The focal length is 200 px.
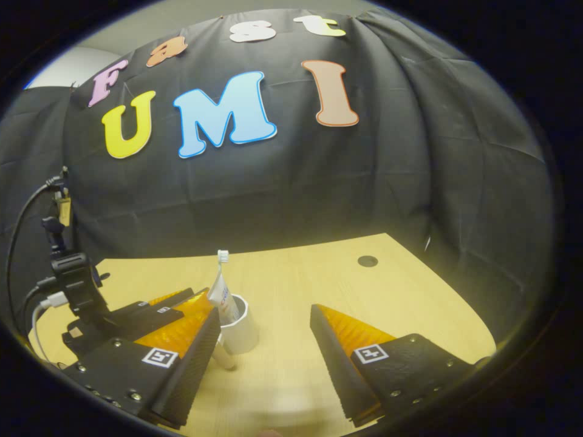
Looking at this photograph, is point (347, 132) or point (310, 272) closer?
point (310, 272)

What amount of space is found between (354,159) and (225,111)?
0.465 metres

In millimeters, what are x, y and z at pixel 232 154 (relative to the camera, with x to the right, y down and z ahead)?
(-181, -235, 576)

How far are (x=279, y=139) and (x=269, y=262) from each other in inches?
16.62

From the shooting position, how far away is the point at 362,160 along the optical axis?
0.608 metres

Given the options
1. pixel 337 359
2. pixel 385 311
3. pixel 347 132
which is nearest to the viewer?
pixel 337 359

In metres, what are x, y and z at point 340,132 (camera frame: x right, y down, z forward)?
(0.169, -0.318, 0.574)

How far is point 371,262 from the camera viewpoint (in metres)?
0.469

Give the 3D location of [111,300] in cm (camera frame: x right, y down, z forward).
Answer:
(-45.9, 24.6, 29.8)

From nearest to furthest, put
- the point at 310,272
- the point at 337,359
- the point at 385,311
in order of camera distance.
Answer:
the point at 337,359 → the point at 385,311 → the point at 310,272

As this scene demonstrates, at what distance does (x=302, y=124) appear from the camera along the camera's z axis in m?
0.556

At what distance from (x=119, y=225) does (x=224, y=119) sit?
653mm

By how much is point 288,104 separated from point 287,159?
21.6 centimetres

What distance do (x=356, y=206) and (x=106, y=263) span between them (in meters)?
0.983

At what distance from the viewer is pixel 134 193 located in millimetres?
578

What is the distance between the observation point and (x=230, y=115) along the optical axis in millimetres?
537

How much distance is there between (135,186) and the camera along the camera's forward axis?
1.873ft

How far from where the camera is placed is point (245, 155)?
1.901ft

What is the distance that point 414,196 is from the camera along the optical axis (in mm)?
631

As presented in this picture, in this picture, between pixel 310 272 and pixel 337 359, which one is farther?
pixel 310 272

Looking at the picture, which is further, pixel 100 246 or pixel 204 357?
pixel 100 246

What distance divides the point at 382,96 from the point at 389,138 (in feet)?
0.618

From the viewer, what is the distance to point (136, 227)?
0.615 m
